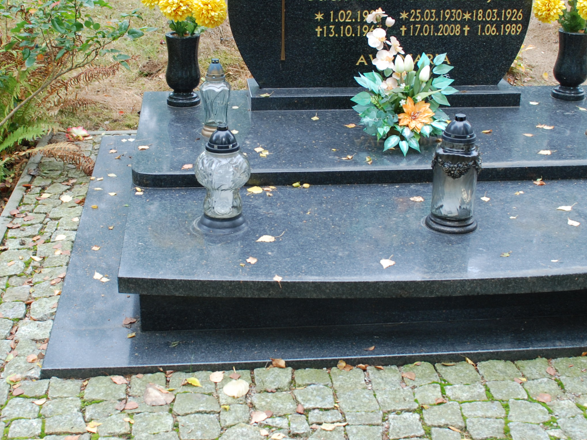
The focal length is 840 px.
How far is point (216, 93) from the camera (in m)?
3.26
